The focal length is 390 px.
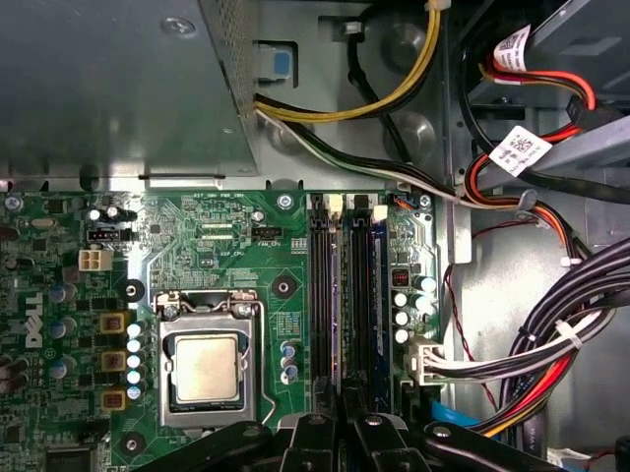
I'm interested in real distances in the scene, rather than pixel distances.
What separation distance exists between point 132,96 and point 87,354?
0.468 feet

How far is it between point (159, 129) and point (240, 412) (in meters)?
0.14

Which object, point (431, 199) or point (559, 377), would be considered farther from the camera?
point (431, 199)

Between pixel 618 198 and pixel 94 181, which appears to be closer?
pixel 618 198

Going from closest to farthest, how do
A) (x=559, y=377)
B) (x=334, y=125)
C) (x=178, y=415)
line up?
1. (x=559, y=377)
2. (x=178, y=415)
3. (x=334, y=125)

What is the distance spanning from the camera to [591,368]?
22.9 cm

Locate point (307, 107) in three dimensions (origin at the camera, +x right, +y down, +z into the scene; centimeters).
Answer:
(-0.3, -7.4, 21.4)

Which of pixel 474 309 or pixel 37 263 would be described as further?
pixel 474 309

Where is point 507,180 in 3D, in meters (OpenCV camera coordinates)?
(0.081, -0.026, 0.163)

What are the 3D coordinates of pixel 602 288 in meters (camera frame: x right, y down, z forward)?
(0.110, 0.018, 0.147)

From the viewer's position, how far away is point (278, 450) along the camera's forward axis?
0.10 meters

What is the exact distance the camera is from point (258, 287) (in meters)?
0.20

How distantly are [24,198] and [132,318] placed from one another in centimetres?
8.0

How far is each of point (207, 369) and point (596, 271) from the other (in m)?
0.17

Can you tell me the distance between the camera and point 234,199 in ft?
0.65

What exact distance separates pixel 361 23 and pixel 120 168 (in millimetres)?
148

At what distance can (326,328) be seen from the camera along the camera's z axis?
0.18 m

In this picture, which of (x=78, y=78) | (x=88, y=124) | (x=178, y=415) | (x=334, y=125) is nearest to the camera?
(x=78, y=78)

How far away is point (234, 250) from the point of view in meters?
0.20

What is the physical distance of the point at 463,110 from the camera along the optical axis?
15.1cm

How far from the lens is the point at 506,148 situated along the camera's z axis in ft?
0.46

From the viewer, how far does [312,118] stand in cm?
17.7

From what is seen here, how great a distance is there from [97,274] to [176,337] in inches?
1.99
